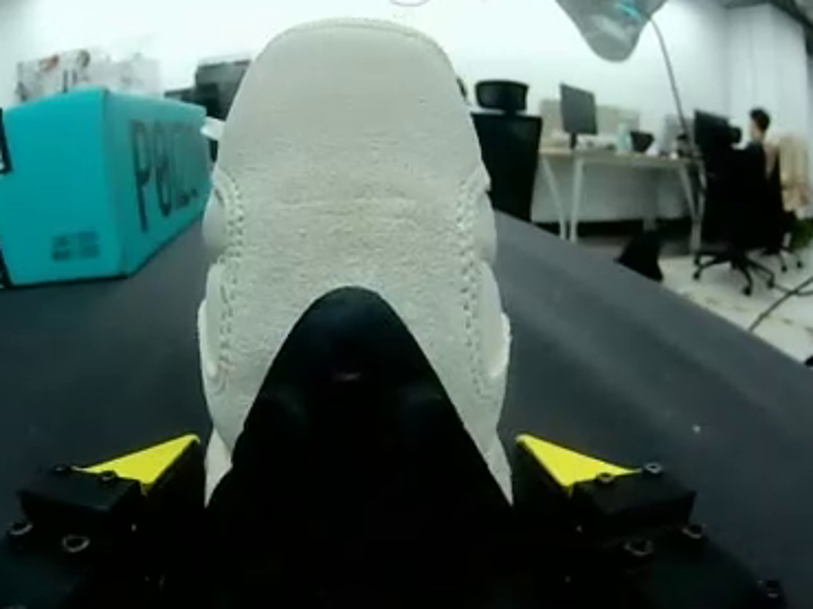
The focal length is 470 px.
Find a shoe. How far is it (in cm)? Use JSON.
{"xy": [350, 185], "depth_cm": 9.5}
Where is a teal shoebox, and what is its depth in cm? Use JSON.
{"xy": [62, 187], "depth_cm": 31.6}
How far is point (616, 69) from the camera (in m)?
3.233
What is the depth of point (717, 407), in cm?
14.5
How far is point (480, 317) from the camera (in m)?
0.098
